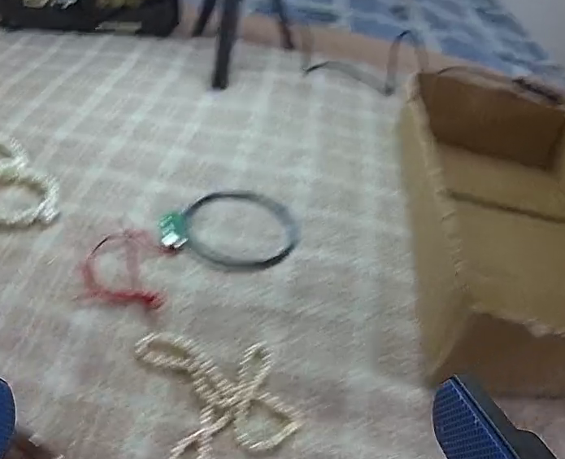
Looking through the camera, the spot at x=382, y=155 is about 0.403 meters away.
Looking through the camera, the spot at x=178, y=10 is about 0.549 meters away.
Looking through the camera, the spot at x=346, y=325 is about 0.267 meters away.
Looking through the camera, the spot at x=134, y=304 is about 0.254 meters away.
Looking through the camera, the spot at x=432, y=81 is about 0.394 meters away.
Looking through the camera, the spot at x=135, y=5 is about 0.497 meters away.
